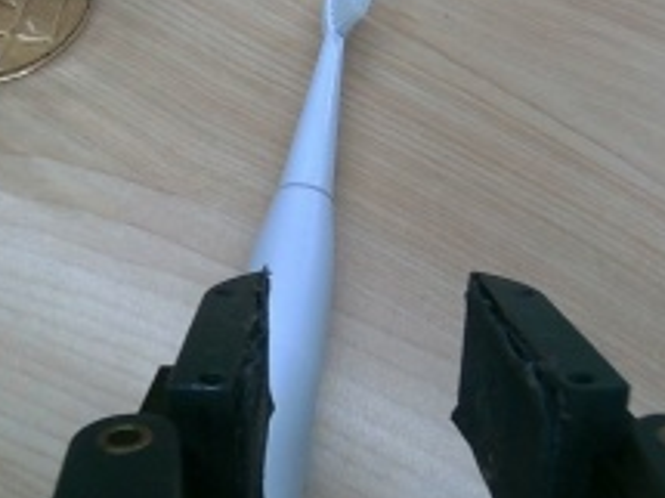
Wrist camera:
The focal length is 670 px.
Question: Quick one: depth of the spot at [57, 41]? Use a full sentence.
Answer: The distance from the camera to the spot at [57, 41] is 212 mm.

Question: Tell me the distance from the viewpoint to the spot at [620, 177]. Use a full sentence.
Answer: In this image, the depth of the spot at [620, 177] is roughly 212 mm.

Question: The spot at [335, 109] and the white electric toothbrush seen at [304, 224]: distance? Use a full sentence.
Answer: As the crow flies, the spot at [335, 109] to the white electric toothbrush seen at [304, 224] is 43 mm.

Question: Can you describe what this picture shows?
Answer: A pale toothbrush lies on a light wood-grain surface between two black gripper fingers, with part of a round gold-coloured object in the top left corner.

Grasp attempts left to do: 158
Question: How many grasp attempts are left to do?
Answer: There are 158 grasp attempts left to do.

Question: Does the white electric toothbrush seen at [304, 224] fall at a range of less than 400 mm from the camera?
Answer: Yes

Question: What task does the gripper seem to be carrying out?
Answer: Picking up a toothbrush

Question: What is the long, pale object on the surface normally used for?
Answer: Cleaning teeth

